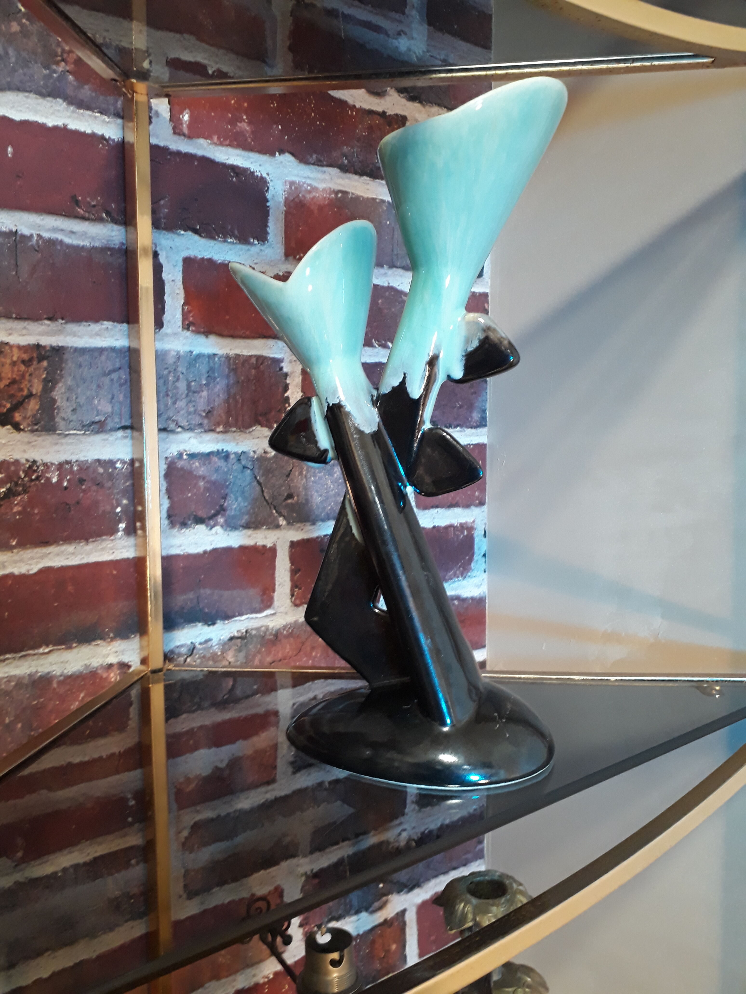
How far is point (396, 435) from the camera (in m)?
0.368
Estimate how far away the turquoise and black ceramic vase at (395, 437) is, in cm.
39.9
